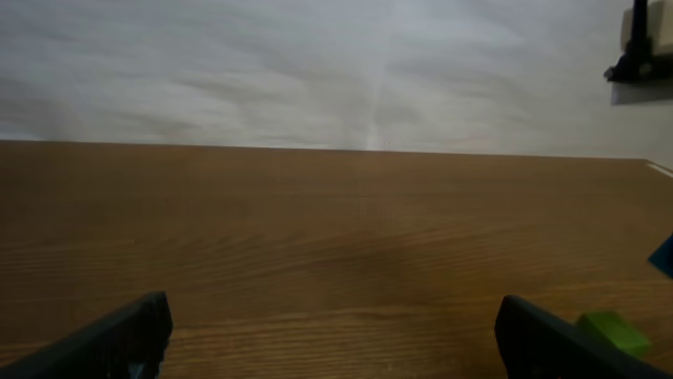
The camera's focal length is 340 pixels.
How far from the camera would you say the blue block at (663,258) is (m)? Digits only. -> 0.191
